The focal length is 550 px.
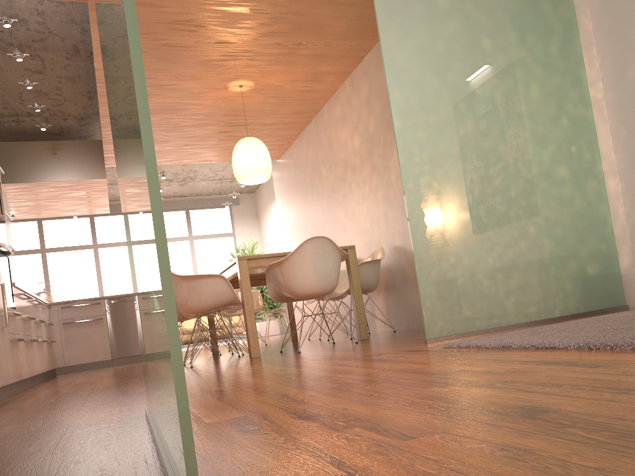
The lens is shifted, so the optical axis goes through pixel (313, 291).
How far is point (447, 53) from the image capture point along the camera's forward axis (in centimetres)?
343

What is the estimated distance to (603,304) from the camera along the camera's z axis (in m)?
3.65

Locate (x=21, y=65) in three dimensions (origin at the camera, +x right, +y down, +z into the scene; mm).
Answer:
(-3153, -2439, 5910)

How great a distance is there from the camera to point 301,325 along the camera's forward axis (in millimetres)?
4257

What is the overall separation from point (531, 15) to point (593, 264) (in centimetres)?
173

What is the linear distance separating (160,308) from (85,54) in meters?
6.16

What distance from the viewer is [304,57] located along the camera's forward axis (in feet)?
17.7

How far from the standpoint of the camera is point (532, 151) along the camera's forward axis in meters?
3.57

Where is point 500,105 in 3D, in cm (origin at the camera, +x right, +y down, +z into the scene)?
(120, -120, 352)

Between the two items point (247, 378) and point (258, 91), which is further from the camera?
point (258, 91)

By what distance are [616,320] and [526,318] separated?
0.80m

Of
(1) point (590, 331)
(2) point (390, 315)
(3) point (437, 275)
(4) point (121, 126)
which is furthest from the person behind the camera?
(2) point (390, 315)

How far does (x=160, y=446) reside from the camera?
1.15 meters

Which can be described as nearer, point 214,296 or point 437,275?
point 437,275

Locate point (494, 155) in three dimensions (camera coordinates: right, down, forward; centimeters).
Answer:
(115, -86, 347)

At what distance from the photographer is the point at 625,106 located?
374 cm

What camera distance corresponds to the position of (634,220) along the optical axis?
3.79 metres

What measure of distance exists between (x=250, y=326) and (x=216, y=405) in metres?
2.46

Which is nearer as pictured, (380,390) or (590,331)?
(380,390)

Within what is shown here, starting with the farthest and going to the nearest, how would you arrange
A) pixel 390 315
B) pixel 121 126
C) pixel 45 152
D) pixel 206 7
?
1. pixel 45 152
2. pixel 390 315
3. pixel 206 7
4. pixel 121 126

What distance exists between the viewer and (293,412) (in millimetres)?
1500

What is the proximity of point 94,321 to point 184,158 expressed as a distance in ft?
8.81

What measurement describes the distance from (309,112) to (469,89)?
3.67 metres
